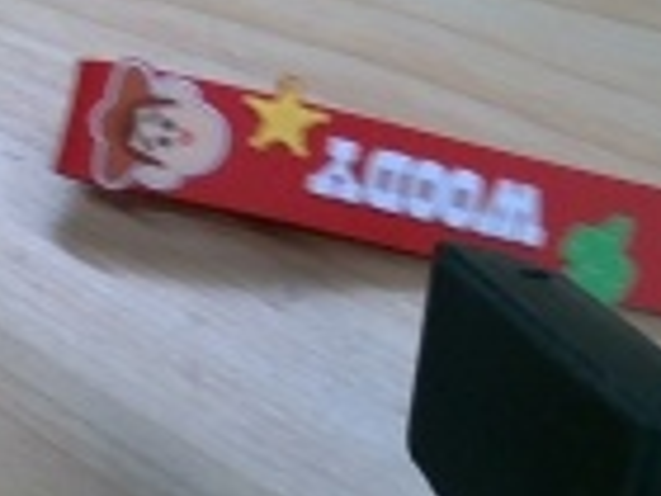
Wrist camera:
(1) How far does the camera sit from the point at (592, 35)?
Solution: 7.1 in
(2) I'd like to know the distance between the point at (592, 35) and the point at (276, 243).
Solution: 2.6 in
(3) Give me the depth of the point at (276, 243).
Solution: 5.9 in
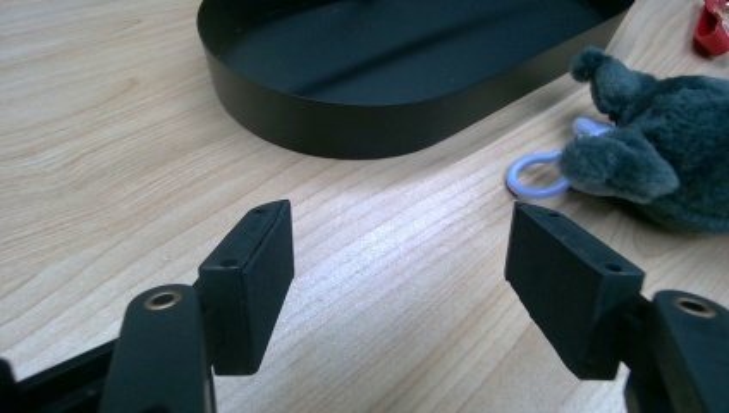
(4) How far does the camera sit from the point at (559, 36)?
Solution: 9.9 in
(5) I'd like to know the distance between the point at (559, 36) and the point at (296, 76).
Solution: 7.1 in
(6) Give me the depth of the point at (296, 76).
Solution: 7.9 in
